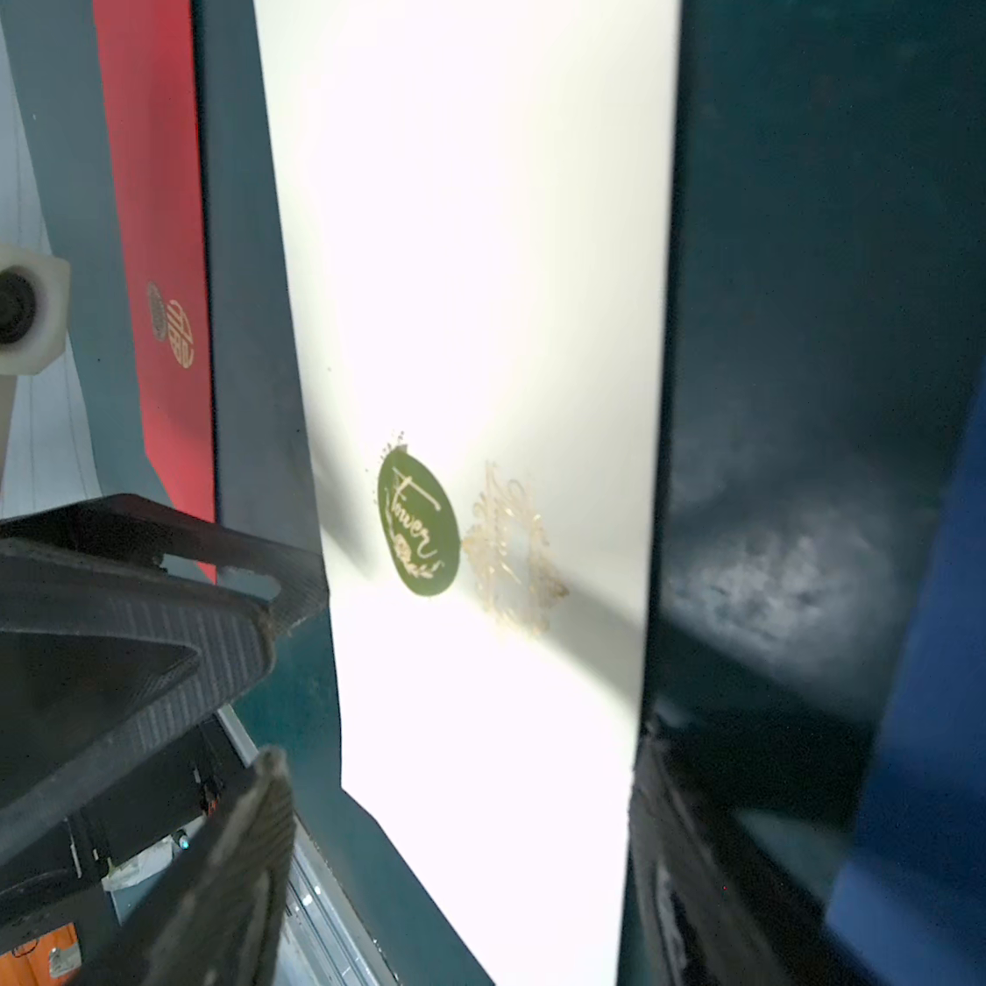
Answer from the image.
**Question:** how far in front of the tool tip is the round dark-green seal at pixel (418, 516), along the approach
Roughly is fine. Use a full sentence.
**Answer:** In the pointing direction, the distance still to close between the jaws and the round dark-green seal at pixel (418, 516) is 2 in.

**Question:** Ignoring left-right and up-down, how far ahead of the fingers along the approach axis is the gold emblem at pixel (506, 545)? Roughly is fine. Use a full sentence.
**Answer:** The along-axis distance from the fingertips to the gold emblem at pixel (506, 545) works out to 1 in.

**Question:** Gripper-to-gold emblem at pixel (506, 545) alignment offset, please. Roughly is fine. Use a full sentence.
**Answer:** Aiming the tool tip at the gold emblem at pixel (506, 545) without moving forward requires 0 in right and 1 in up.

